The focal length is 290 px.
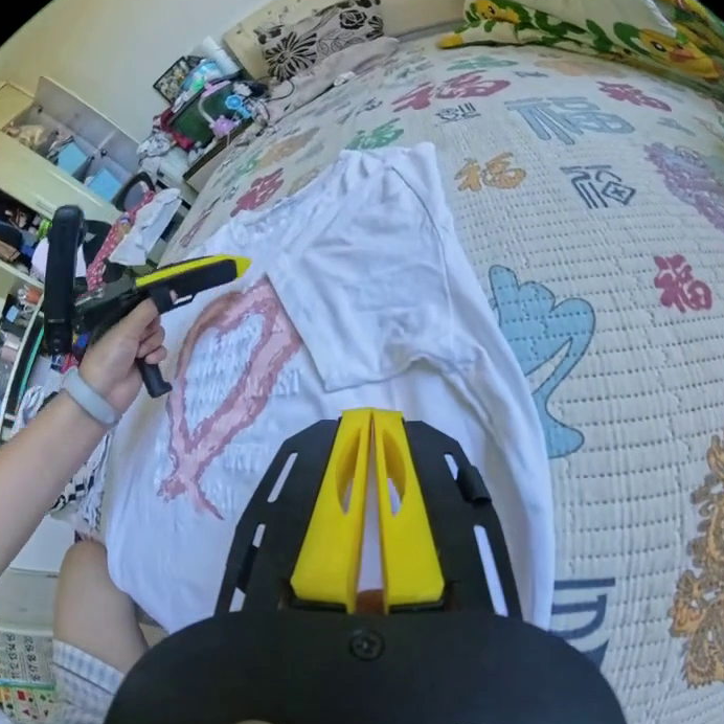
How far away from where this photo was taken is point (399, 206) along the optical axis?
28.8 cm

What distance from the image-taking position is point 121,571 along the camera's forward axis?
303mm

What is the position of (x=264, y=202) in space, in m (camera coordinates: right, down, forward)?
(-0.179, -0.302, 0.503)

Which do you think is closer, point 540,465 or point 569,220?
point 540,465

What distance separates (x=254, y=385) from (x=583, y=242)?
308mm

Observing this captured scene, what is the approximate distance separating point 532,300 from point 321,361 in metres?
0.166

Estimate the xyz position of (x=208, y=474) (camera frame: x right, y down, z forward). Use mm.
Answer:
(-158, 108, 262)

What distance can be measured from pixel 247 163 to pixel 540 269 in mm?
959

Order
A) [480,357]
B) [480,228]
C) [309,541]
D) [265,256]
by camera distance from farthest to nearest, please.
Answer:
1. [265,256]
2. [480,228]
3. [480,357]
4. [309,541]

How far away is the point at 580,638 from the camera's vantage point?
3.20 inches

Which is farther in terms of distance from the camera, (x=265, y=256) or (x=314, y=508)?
(x=265, y=256)

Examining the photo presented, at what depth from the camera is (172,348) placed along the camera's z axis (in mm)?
435

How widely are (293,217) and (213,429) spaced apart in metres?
0.302

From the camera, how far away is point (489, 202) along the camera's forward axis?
238mm

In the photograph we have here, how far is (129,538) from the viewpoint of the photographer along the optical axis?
31.3 centimetres

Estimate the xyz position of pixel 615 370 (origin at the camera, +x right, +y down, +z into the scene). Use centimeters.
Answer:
(14.9, -0.2, 13.7)

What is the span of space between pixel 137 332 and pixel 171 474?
0.577 ft

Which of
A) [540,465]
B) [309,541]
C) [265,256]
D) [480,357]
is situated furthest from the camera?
[265,256]

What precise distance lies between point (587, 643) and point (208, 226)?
0.910m

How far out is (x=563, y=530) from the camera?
116 millimetres

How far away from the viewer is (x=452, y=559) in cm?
5.6

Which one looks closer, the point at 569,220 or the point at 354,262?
the point at 569,220

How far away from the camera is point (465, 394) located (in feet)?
0.578
